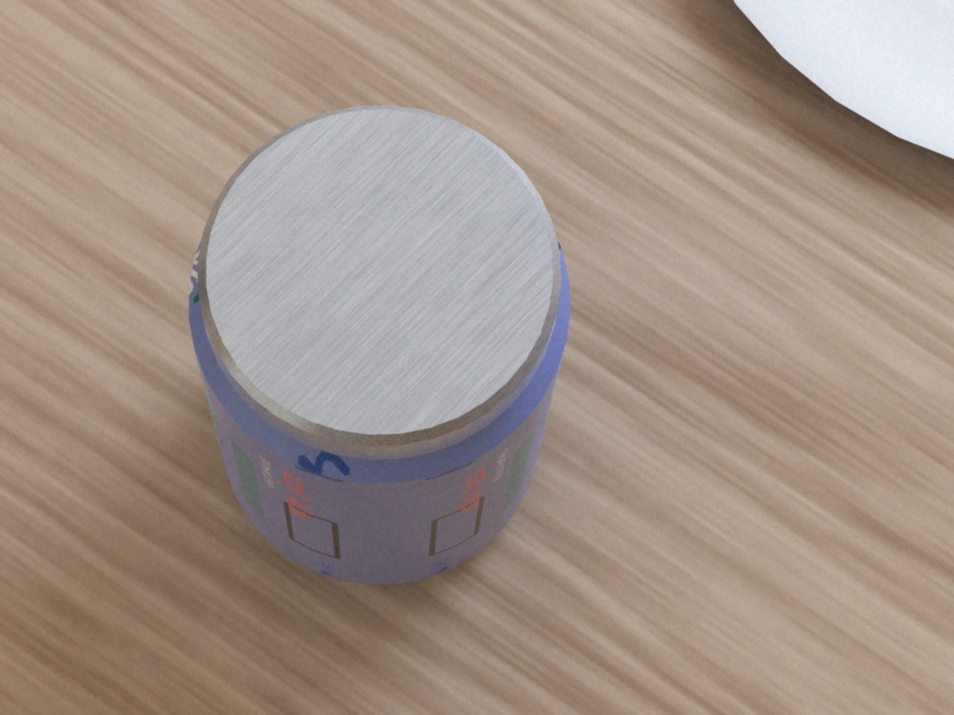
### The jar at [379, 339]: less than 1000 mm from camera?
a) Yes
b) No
a

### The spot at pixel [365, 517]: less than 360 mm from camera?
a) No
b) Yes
a

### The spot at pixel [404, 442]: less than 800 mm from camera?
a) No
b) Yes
b

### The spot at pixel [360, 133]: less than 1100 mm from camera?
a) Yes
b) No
a

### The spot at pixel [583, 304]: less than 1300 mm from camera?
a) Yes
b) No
a

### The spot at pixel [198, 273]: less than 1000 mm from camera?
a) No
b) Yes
b

